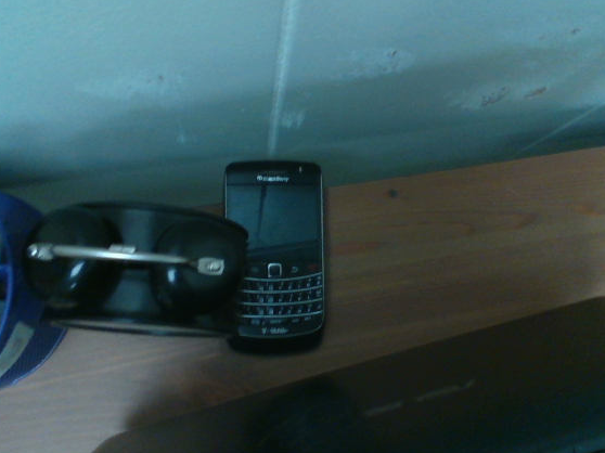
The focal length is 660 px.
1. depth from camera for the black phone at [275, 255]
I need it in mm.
388 mm
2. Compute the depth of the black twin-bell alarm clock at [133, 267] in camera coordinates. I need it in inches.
11.2 in
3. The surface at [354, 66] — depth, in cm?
29.5 cm
